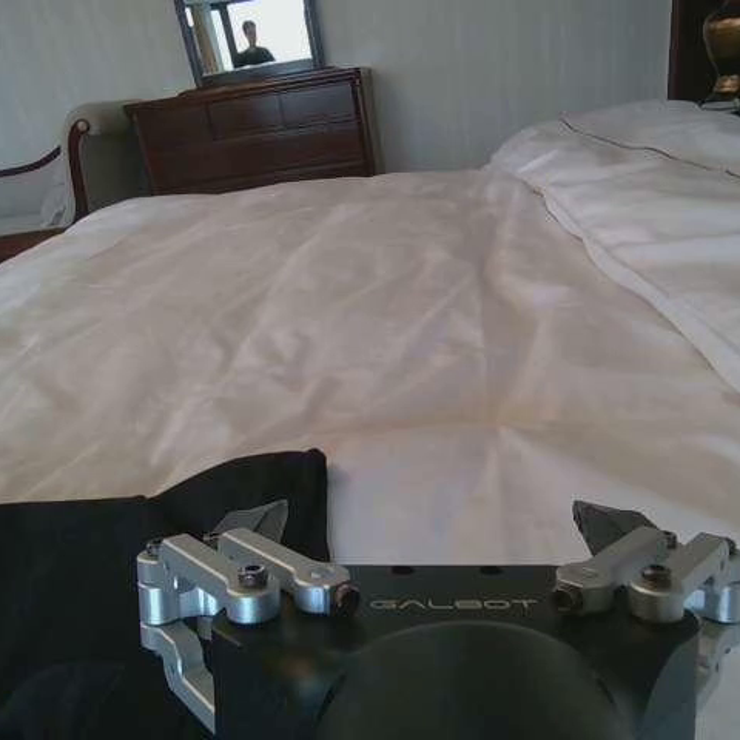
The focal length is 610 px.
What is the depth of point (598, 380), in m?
0.465
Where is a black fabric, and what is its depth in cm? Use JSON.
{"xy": [31, 654], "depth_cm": 28.5}
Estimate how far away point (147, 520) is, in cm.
36.2
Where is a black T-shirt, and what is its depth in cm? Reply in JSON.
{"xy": [258, 54], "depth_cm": 314.9}
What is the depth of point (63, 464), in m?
0.470
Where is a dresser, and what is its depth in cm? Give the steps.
Location: (298, 127)
Opposite edges: (140, 145), (370, 119)
Apparent size = sqrt((370 - 140)^2 + (145 - 119)^2) = 231 px
Real size ≈ 113.9 cm
Depth = focal length * real size / apparent size = 610 * 113.9 / 231 = 300.8 cm
